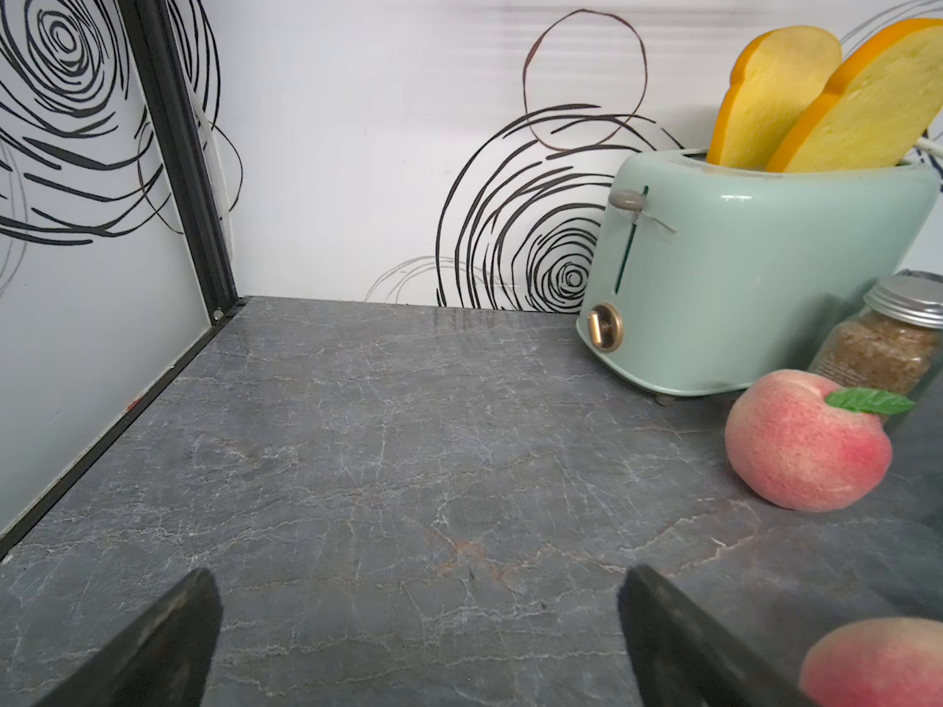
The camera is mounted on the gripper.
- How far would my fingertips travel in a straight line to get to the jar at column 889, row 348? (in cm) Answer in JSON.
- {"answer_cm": 33.1}
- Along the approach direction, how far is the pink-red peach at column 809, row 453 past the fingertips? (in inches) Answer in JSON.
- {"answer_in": 4.7}
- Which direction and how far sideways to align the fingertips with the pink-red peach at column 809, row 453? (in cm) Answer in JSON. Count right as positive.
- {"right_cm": 21.5}
